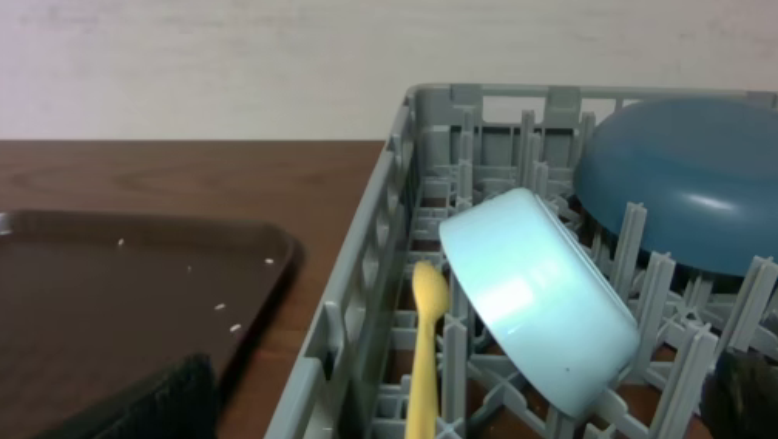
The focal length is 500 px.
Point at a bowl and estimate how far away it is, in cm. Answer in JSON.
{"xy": [556, 316], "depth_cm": 20.6}
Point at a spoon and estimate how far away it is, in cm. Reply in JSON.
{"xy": [429, 285], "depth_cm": 32.7}
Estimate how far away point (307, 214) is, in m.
0.470
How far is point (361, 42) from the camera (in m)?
0.553
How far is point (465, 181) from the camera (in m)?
0.479
